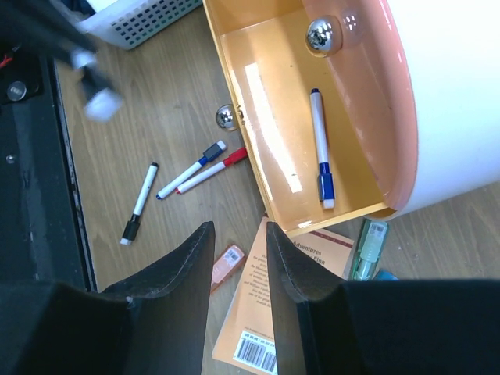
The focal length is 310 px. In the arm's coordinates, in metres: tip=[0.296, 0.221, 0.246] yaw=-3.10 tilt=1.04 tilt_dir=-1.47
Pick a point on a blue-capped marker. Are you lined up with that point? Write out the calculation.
Blue-capped marker: pixel (325, 180)
Spot straight below the gripper: (267, 236)
Offset right in the image ≈ 0.057 m
Offset up in the image ≈ 0.047 m
Image right, in the arm's axes = (cos(yaw), sin(yaw)) = (cos(-3.10), sin(-3.10)) = (-0.999, -0.042)
Image up, in the arm's axes = (-sin(yaw), cos(yaw)) = (0.042, -0.999)
Move = offset right * image right + offset up * image up = 0.057 * (-0.999, -0.042) + 0.047 * (0.042, -0.999) = (-0.055, -0.049) m
New position = tip + move = (0.296, 0.221) + (-0.055, -0.049) = (0.241, 0.172) m
Length of the move = sqrt((-0.055)^2 + (-0.049)^2) = 0.074 m
Lined up (within 0.02 m)? 0.074 >= 0.02, so no
